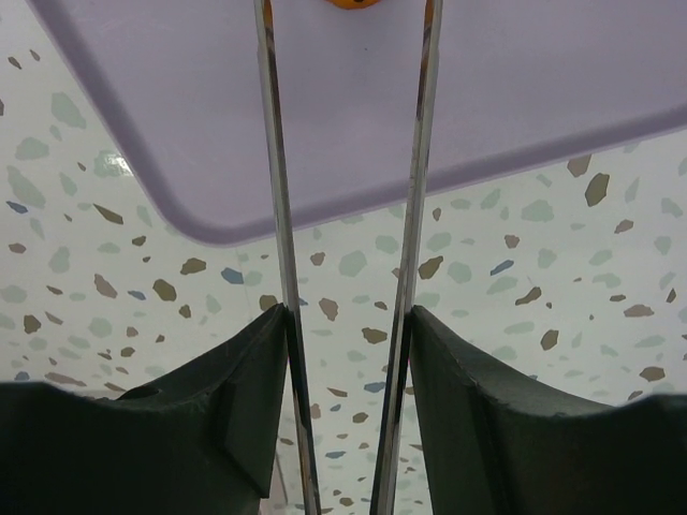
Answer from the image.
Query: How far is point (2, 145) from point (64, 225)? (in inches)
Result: 2.1 inches
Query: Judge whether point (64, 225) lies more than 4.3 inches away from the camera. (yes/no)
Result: yes
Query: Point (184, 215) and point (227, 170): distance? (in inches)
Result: 1.6 inches
